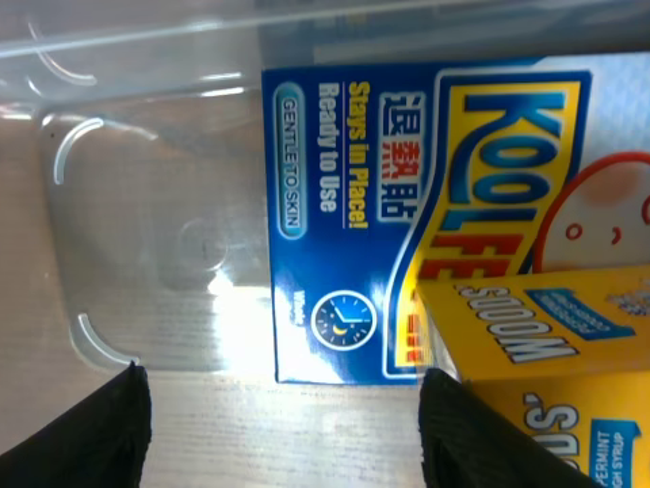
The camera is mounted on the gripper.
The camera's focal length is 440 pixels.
Prompt: Could you estimate how far the point at 543,130 is from the camera? Report lengths in centimeters. Leave out the unit.
Response: 15.4

Prompt: How far is the point at 467,67 from me, looking through this camera? Report lengths in centimeters. Leave out the unit.
Response: 14.9

Prompt: What distance separates the point at 637,182 from the camera? Report lengths in centimeters. Leave out the unit.
Response: 16.0

Prompt: How far is the point at 262,133 from me, looking through this camera? Report lengths in centimeters. Leave out the unit.
Response: 16.0

